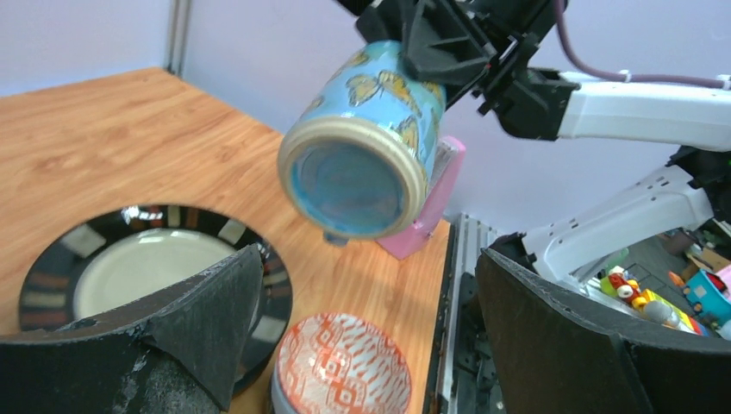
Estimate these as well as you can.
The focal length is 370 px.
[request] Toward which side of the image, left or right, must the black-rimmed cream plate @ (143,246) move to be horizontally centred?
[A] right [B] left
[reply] [A] right
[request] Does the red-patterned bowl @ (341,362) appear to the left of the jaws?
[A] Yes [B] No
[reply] [A] Yes
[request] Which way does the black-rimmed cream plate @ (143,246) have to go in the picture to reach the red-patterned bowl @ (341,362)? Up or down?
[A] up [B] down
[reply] [B] down
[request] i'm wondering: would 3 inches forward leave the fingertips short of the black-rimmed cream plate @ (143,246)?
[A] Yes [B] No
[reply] [A] Yes
